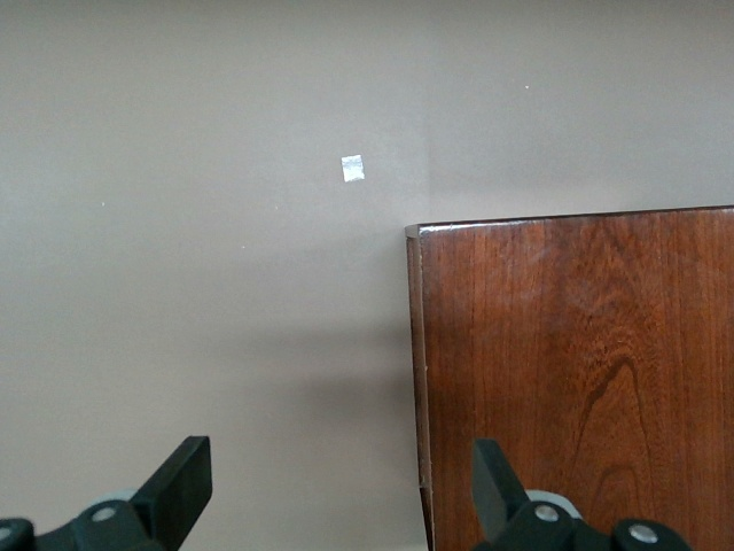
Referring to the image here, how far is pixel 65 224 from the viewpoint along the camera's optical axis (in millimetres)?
553

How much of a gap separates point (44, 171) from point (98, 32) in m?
0.181

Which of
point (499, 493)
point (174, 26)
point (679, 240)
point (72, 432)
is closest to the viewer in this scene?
point (499, 493)

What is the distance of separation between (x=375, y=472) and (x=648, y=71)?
23.53 inches

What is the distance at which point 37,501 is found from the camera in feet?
1.935

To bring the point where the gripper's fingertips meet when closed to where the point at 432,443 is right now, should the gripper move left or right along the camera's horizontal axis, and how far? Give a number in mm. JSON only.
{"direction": "right", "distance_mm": 61}

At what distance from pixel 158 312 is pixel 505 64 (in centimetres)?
52.4

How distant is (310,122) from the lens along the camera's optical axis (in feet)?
1.758

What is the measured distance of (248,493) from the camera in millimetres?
584

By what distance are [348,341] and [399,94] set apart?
308 mm

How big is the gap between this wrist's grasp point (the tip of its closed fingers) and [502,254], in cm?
22.3

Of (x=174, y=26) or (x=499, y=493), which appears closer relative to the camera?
(x=499, y=493)

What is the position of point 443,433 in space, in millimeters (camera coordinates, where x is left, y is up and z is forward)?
(-58, -122, 354)

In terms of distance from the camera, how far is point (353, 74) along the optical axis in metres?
0.529

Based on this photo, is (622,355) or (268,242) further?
(268,242)

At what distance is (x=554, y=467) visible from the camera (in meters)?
0.355

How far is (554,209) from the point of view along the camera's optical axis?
21.35 inches

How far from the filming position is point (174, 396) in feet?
1.880

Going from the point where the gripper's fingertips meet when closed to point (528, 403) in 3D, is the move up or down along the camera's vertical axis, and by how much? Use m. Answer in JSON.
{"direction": "down", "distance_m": 0.035}

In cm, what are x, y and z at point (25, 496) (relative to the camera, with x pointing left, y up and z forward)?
(46.0, -28.8, 58.9)

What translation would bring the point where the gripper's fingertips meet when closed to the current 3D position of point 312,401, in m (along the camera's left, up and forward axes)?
(0.064, -0.092, 0.406)

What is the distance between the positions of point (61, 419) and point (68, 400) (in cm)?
2.9

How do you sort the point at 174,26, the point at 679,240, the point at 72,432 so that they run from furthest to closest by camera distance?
the point at 72,432
the point at 174,26
the point at 679,240

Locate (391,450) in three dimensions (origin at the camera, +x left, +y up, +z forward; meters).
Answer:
(-0.027, -0.220, 0.575)

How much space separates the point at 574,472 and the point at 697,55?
1.654 feet

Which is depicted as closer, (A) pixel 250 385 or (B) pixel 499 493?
(B) pixel 499 493

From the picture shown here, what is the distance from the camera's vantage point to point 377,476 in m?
0.579
